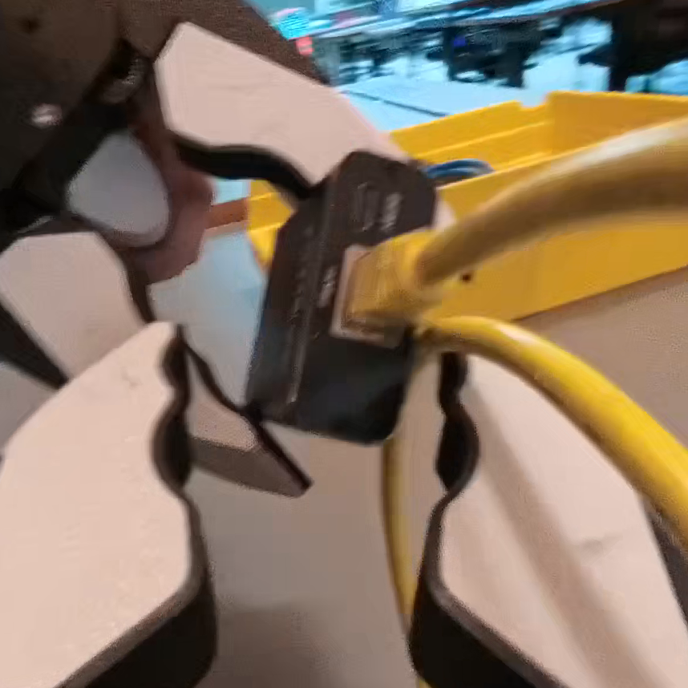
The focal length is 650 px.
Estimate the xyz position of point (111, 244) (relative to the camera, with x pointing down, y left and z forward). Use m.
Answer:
(-0.023, 0.057, 0.155)

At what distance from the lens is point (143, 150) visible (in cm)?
18.2

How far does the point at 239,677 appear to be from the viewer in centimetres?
22.1

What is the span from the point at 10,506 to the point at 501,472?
0.07 m

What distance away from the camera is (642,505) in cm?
8.5

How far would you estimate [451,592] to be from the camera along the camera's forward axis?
7.2 centimetres

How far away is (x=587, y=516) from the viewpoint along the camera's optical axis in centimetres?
8.3

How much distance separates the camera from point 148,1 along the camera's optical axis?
0.16 metres

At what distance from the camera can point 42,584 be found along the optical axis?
70mm

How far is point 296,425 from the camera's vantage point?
0.12 metres

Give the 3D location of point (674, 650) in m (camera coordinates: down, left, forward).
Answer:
(0.032, -0.034, 0.067)

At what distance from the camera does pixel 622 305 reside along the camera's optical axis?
42.4cm

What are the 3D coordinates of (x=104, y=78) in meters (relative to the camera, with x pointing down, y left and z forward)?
(-0.065, 0.059, 0.159)
